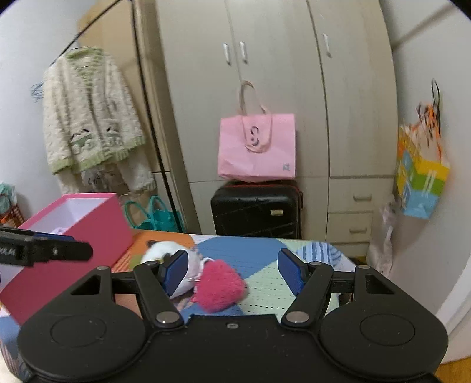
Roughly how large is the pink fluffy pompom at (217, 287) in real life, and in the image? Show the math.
Actual span: about 5.4 cm
Endpoints: (200, 275), (236, 302)
Apparent span = sqrt((236 - 200)^2 + (302 - 275)^2) = 45 px
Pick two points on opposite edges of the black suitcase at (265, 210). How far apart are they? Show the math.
Actual span: about 36.5 cm
Endpoints: (211, 210), (301, 210)
Apparent span = 301 - 211 = 90 px
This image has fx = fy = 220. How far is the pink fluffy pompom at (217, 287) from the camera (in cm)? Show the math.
Distance from the camera = focal length * actual span / apparent span = 220 * 5.4 / 45 = 26.4 cm
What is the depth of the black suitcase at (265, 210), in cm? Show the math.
Distance from the camera = focal length * actual span / apparent span = 220 * 36.5 / 90 = 89.2 cm
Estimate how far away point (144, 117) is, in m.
1.124
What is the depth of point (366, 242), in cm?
104.0
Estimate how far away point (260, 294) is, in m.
0.263
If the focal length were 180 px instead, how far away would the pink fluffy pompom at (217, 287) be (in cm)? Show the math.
Distance from the camera = focal length * actual span / apparent span = 180 * 5.4 / 45 = 21.6 cm
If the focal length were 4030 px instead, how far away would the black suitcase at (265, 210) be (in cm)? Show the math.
Distance from the camera = focal length * actual span / apparent span = 4030 * 36.5 / 90 = 1634.4 cm
